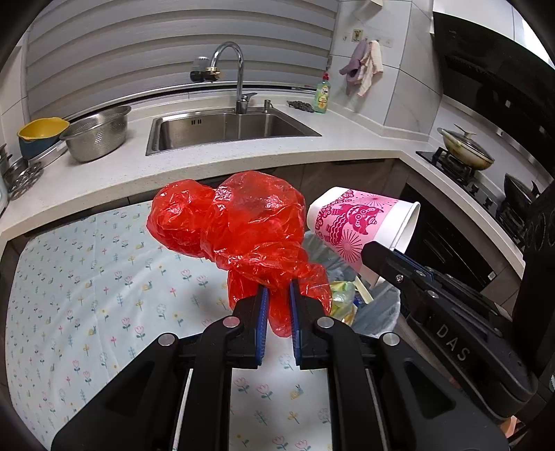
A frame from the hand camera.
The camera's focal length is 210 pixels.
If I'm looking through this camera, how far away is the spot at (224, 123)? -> ~86.7 centimeters
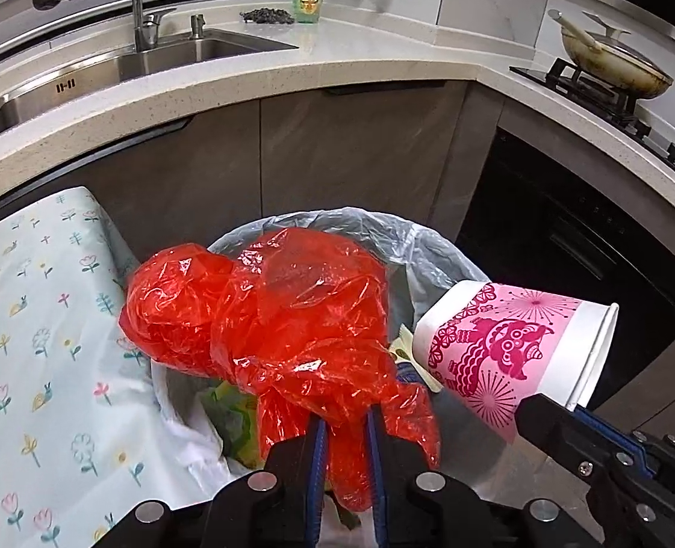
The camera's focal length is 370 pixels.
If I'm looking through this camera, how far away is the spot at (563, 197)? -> ~67.0 centimeters
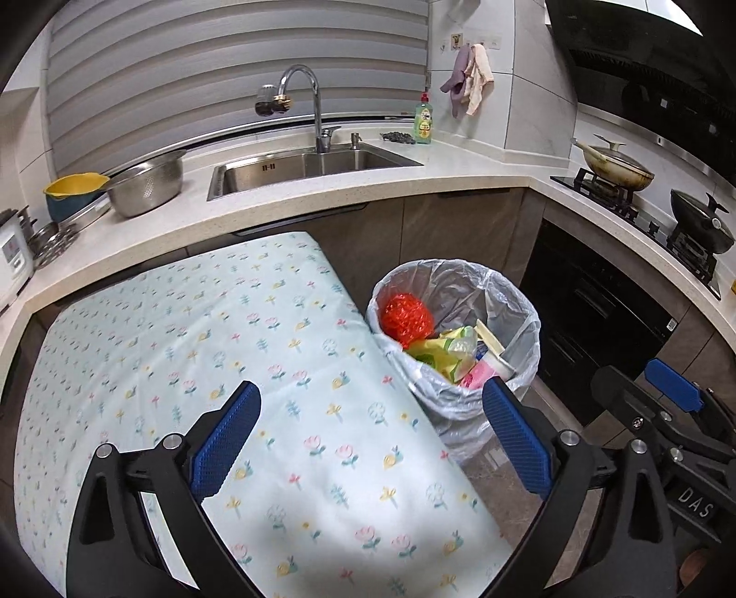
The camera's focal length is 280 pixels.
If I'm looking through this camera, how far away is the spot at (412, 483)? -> ~20.2 centimeters
